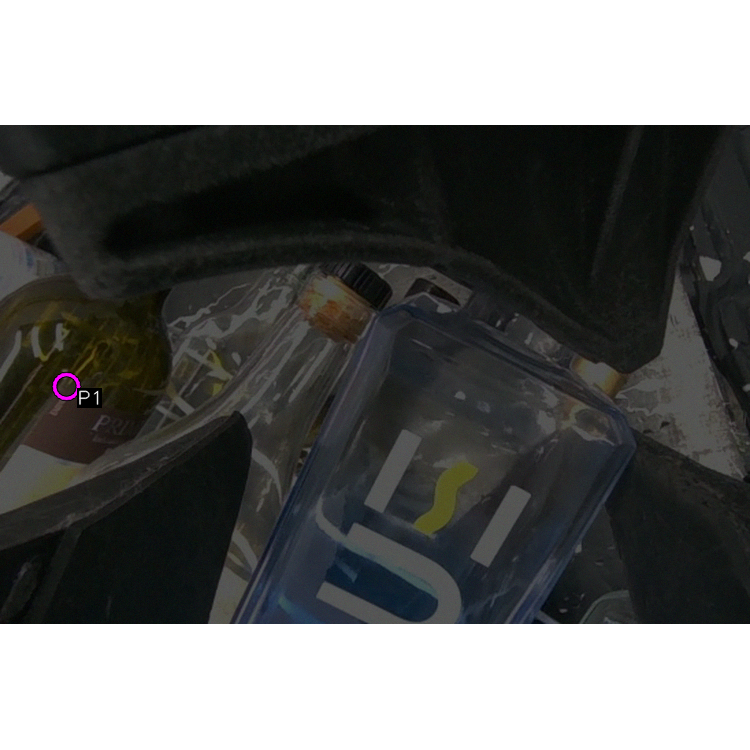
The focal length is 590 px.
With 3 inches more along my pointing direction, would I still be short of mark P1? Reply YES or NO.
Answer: NO
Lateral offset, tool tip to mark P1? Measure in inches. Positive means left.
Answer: 5.6
